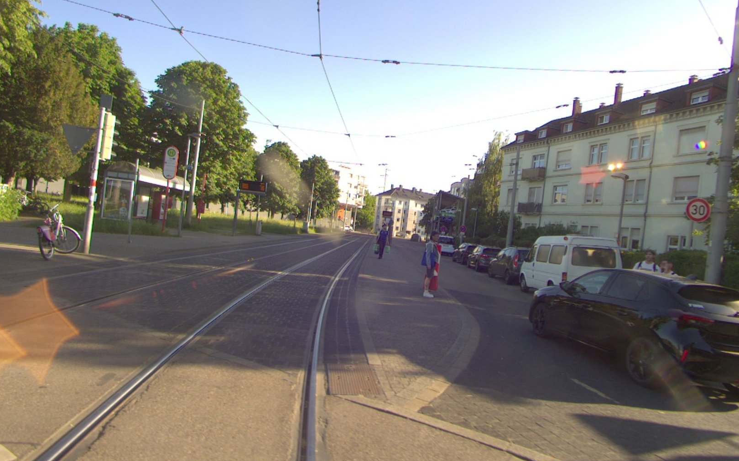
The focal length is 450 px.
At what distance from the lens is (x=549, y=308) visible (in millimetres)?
7957

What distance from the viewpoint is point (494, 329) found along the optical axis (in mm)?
8343

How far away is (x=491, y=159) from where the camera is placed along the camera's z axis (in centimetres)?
5799

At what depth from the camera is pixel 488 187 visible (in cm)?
5782

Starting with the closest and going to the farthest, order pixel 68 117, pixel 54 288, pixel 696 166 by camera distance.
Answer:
pixel 54 288 < pixel 68 117 < pixel 696 166

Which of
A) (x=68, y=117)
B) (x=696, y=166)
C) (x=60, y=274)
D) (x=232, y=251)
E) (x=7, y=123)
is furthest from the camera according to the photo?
(x=696, y=166)

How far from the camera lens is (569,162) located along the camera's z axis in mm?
44747

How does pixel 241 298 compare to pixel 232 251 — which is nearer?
pixel 241 298

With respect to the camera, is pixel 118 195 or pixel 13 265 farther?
pixel 118 195

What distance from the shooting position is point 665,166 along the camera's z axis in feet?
113

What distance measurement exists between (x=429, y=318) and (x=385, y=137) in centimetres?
1306

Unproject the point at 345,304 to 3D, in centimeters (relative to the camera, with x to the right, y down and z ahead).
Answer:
(-48, 142, 903)

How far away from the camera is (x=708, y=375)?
505 centimetres

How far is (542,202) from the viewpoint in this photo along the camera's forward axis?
47568 mm

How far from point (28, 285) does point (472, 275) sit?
63.2 ft

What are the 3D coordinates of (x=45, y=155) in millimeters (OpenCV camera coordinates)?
(-16504, -3704, 23639)

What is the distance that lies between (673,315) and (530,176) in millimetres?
45906

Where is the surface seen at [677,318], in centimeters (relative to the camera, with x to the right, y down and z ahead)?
(373, 102, 531)

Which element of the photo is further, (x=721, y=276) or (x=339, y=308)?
(x=721, y=276)

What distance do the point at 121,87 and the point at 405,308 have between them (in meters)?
35.0

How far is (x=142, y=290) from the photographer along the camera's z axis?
26.8ft

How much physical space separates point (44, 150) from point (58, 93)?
3.85 meters

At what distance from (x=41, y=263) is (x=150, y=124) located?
104ft
